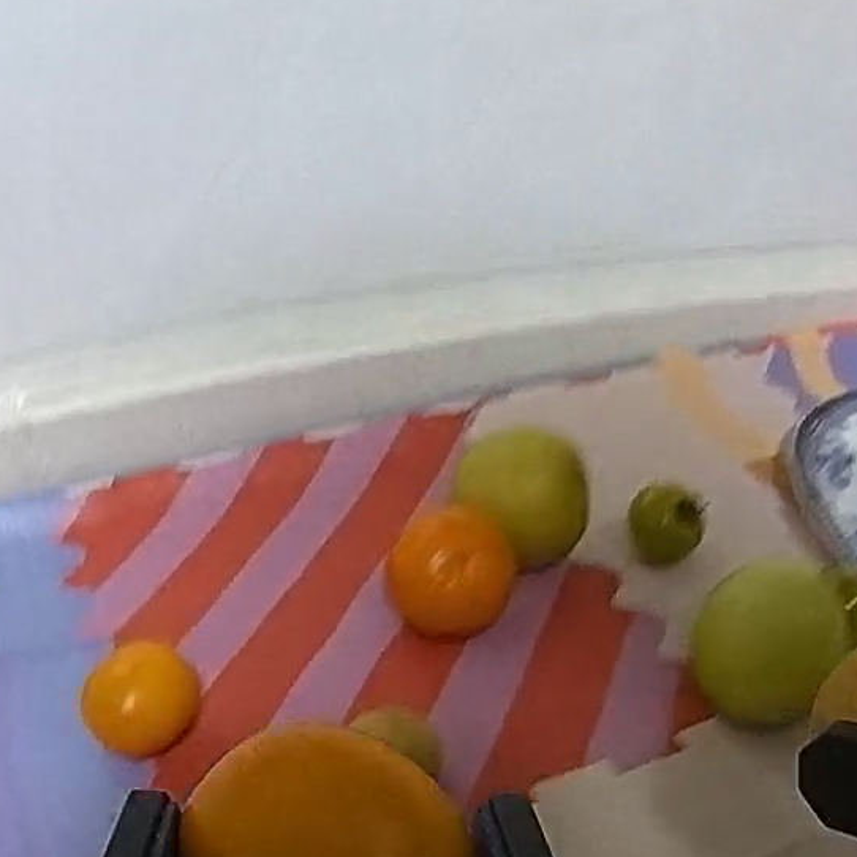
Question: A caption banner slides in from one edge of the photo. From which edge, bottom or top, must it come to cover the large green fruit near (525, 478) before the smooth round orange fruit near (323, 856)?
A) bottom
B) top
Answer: B) top

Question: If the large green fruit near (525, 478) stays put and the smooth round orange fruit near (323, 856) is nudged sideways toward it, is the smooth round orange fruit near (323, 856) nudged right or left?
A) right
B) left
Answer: A) right

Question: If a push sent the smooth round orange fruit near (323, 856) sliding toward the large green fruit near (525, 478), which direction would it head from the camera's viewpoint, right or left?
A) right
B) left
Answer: A) right

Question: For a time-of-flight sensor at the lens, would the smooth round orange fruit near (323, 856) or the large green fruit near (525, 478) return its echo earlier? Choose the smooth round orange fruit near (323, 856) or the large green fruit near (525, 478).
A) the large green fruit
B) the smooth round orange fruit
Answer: B) the smooth round orange fruit

